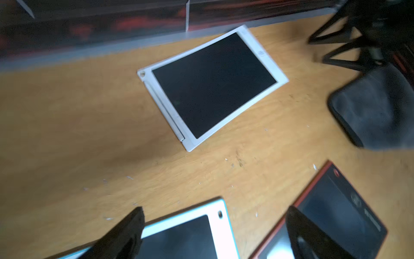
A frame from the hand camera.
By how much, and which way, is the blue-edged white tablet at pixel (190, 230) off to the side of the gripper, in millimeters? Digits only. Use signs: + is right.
-29
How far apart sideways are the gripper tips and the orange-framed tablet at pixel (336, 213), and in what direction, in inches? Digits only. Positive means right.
+8.2
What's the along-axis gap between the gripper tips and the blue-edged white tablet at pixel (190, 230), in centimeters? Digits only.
5.6
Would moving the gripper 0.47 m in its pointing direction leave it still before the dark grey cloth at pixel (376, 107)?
no
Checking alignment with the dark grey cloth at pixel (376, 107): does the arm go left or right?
right
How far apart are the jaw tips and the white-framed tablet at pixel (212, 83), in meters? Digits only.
0.221
